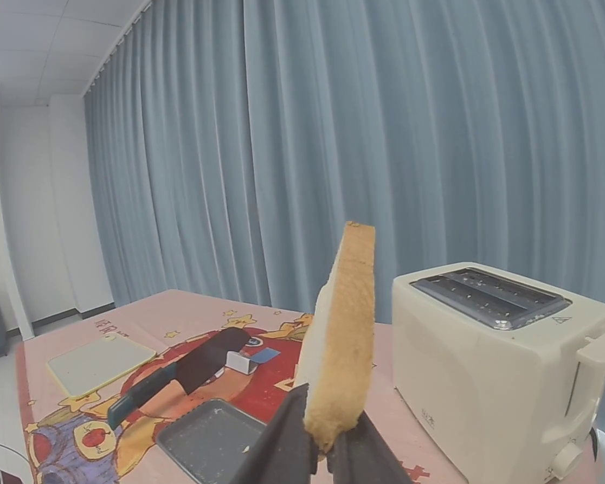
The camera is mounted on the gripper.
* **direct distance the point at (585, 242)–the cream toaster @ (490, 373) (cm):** 89.4
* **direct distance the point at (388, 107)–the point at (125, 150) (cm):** 234.6
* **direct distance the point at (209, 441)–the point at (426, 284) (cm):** 31.7
